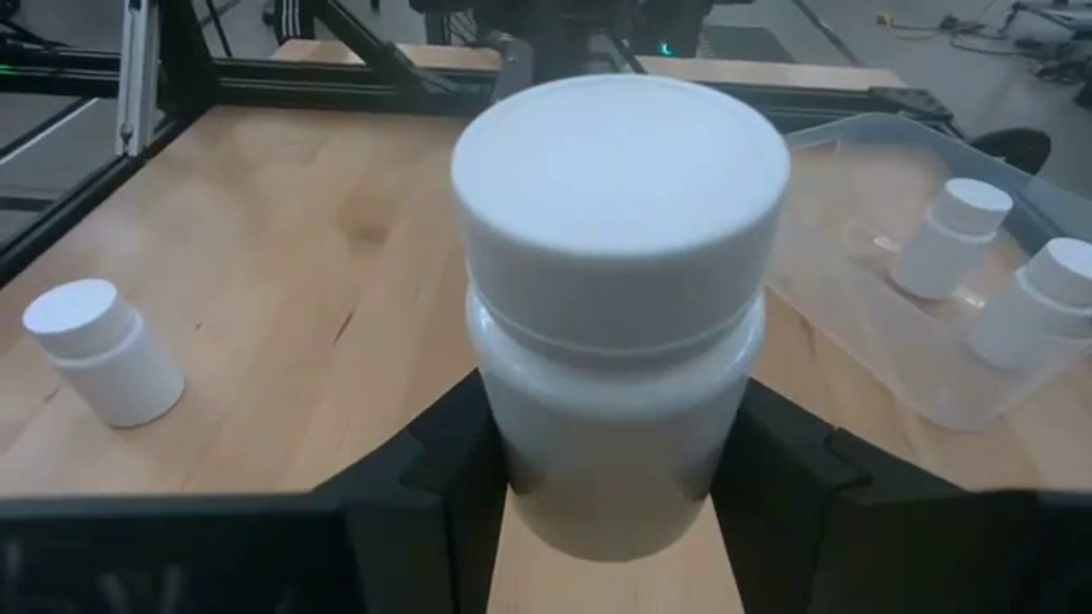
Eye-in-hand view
Width of the white cap at [620, 169] please. Use centimetres. Answer in JSON.
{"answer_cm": 3.1}
Estimate depth: the white cap at [620, 169]. Use centimetres. Answer in JSON.
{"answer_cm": 6.0}
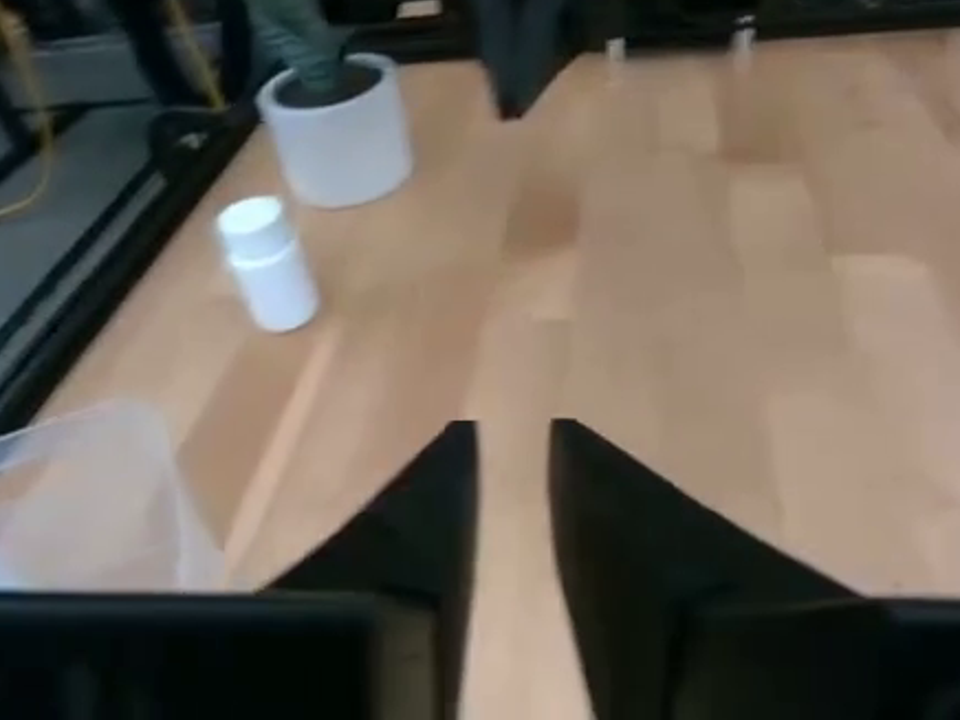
Estimate depth: the white plant pot at [344, 139]. Use centimetres. Answer in JSON.
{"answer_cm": 46.8}
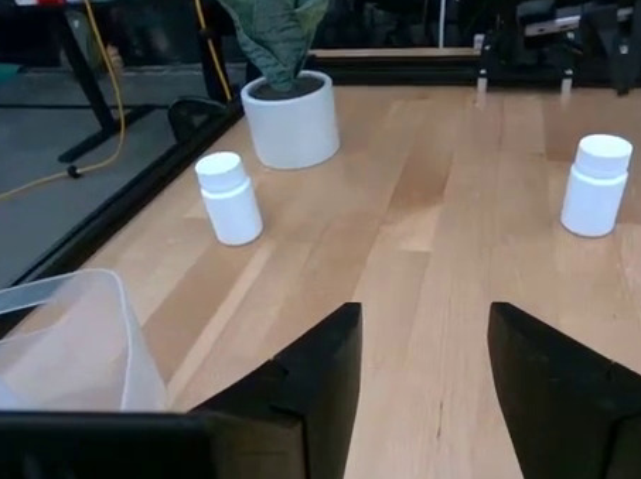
Estimate depth: the bottle cap at [221, 175]. Use centimetres. Answer in JSON.
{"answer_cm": 34.6}
